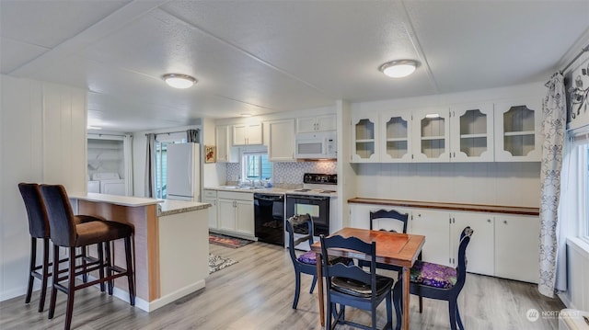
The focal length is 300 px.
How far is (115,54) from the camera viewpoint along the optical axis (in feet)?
7.80

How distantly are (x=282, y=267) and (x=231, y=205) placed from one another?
1.89 meters

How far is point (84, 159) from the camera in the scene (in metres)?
3.43

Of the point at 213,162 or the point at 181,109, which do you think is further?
the point at 213,162

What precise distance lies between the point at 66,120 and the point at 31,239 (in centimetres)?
128

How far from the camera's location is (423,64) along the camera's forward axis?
267 centimetres

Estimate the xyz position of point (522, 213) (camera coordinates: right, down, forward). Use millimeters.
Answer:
(2472, 529, 3215)

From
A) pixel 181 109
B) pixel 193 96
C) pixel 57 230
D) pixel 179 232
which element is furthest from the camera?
pixel 181 109

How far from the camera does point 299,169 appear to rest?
5.19 meters

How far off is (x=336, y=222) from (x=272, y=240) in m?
1.14

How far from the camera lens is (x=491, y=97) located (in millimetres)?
3516

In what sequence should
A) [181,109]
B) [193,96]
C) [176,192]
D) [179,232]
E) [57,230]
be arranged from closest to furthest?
1. [57,230]
2. [179,232]
3. [193,96]
4. [181,109]
5. [176,192]

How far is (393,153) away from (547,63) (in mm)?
1882

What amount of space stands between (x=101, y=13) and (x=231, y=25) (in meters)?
0.75

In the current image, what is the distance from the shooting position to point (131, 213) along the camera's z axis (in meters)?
2.81

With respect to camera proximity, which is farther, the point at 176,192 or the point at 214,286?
the point at 176,192

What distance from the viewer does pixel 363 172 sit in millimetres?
4594

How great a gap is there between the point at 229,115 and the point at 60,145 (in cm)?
264

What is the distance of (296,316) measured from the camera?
257 cm

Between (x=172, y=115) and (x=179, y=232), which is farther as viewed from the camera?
(x=172, y=115)

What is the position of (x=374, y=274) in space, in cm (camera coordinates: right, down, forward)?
(52, 72, 195)

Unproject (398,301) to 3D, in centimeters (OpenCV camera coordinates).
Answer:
(82, 107, 233)

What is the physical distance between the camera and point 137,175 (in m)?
7.73
